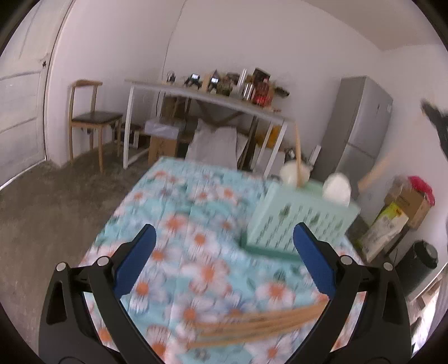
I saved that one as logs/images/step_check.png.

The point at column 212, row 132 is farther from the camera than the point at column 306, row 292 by 132.0 centimetres.
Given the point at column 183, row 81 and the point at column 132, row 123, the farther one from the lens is the point at column 132, row 123.
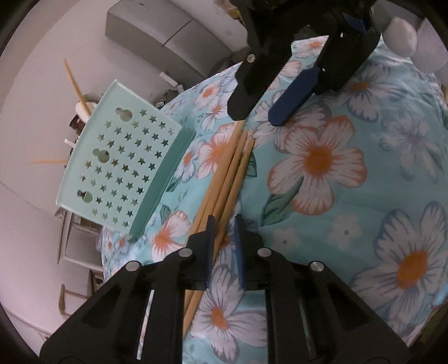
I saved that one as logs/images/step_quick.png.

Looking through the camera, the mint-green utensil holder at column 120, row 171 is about 19.4 centimetres away.
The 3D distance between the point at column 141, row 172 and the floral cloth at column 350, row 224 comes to 22.9 centimetres.
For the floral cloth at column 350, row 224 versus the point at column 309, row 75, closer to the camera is the floral cloth at column 350, row 224.
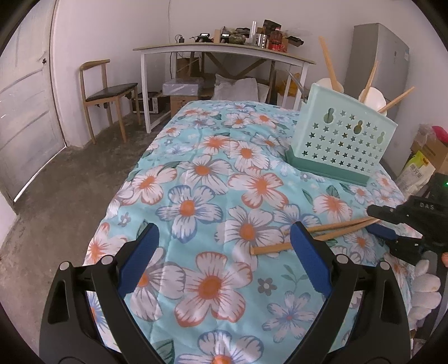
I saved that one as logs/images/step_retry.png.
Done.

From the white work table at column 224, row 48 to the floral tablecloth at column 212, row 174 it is 99.8 centimetres.
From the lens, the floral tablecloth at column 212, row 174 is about 21.0 centimetres away.
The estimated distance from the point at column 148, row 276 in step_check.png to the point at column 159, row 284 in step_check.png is 1.8 centimetres.
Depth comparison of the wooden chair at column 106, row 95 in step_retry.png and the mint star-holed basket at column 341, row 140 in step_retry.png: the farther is the wooden chair.
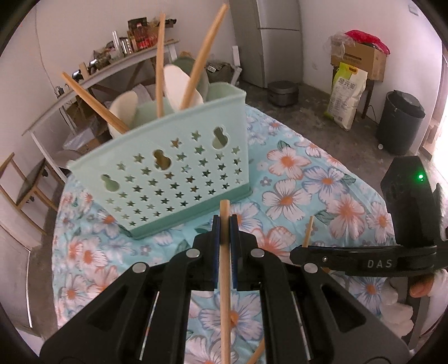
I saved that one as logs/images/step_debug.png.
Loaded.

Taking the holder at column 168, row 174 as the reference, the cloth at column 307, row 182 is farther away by 6.0 centimetres.
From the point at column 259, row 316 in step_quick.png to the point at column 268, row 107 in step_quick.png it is 16.6 centimetres.
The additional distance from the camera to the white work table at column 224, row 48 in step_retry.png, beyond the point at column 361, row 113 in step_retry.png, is 64.4 centimetres.
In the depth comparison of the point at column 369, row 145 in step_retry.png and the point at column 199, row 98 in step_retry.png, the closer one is the point at column 369, row 145 in step_retry.png.
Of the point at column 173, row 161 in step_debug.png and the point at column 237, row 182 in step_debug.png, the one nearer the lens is the point at column 173, row 161 in step_debug.png.
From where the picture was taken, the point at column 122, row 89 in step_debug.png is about 150.0 centimetres away.
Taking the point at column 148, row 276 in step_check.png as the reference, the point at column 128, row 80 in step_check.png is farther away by 76.9 centimetres.
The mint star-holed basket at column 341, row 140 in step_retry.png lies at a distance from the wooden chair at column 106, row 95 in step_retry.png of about 139.6 centimetres.
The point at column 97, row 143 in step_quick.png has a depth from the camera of 16.7 centimetres.
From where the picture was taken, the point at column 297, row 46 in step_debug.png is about 145.0 centimetres away.
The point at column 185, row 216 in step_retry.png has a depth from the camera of 16.8 centimetres.
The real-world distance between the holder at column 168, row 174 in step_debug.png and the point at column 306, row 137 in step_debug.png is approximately 117.6 centimetres.
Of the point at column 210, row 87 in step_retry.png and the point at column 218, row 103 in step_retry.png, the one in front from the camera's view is the point at column 218, row 103 in step_retry.png.
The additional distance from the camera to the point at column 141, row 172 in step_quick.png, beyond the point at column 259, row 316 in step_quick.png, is 13.9 centimetres.
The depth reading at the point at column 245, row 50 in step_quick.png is 161.6 centimetres.
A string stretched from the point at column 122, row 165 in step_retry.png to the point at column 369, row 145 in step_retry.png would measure 119.4 centimetres.
